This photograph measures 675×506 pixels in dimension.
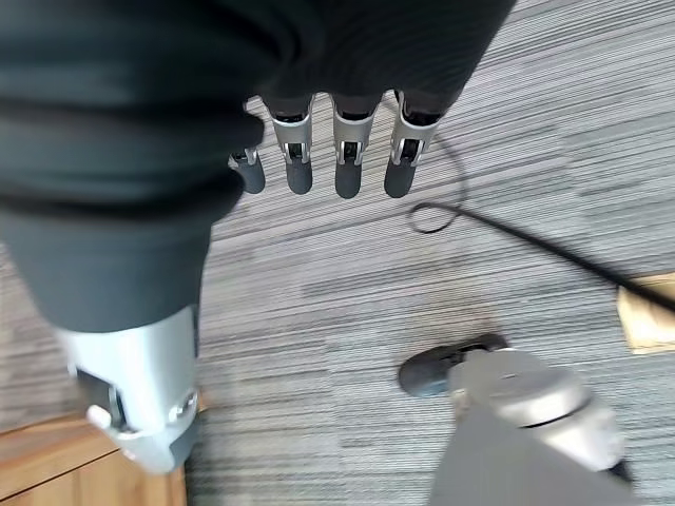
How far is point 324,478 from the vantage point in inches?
22.88

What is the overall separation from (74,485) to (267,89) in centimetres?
54.3

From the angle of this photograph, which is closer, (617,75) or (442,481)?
(442,481)

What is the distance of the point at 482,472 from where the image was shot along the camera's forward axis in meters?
0.22

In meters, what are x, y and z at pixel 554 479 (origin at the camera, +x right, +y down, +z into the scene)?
(0.134, 0.121, 0.190)

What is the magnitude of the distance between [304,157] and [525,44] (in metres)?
0.64

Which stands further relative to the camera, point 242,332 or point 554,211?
point 242,332

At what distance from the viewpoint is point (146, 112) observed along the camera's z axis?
4.2 cm

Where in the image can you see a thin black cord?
(537, 244)

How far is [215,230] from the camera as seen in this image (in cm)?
69.3

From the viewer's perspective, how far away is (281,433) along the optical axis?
0.61 m

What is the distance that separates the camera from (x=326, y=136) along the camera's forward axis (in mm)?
649

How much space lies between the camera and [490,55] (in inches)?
23.04

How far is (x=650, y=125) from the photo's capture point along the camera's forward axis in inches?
20.20

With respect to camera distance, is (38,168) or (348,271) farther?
(348,271)

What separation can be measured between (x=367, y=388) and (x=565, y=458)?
39.1cm

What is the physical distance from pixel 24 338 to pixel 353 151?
3.300ft

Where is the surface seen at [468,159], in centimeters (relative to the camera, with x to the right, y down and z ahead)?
(25.7, -18.9, 57.9)
